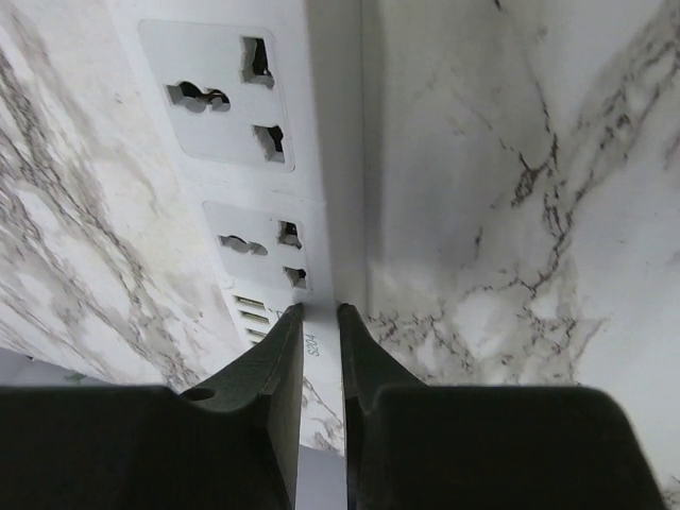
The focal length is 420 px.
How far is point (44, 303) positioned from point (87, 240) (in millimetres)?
156

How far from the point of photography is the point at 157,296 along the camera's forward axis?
0.841 ft

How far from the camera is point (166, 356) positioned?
0.329 m

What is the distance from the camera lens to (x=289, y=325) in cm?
11.8

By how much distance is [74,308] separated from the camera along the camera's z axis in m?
0.326

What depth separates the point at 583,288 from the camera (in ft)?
0.452

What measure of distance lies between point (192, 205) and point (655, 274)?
0.141 meters

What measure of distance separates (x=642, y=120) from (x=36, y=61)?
19.6cm

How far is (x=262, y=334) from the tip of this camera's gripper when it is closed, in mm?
40

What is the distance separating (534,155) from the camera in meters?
0.112

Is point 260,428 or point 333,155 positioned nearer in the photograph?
point 260,428

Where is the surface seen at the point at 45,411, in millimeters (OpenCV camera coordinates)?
(-24, 12, 33)

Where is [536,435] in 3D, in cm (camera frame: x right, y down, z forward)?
(1.5, 1.4, 3.2)

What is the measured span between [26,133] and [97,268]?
97 mm

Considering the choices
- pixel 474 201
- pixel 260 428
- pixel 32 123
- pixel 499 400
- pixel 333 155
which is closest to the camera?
pixel 499 400

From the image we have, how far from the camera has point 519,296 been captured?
0.151m

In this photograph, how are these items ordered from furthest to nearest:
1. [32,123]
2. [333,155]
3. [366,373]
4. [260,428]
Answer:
[32,123] → [333,155] → [366,373] → [260,428]

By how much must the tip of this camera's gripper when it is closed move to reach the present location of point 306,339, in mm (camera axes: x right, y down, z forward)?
(-8, 12, 15)

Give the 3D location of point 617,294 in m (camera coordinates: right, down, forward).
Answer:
(0.090, 0.011, 0.135)

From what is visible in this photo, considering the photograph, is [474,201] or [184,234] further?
[184,234]

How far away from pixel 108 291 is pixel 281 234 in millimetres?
209

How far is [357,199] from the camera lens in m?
0.137

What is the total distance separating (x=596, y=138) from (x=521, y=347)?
0.095 meters

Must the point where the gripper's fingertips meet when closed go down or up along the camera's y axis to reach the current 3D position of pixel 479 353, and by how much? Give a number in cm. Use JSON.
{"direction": "down", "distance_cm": 2.2}

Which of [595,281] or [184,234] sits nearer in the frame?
[595,281]

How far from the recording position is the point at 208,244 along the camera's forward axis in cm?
13.7

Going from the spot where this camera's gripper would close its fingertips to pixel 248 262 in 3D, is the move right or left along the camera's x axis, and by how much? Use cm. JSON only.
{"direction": "left", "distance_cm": 2.5}
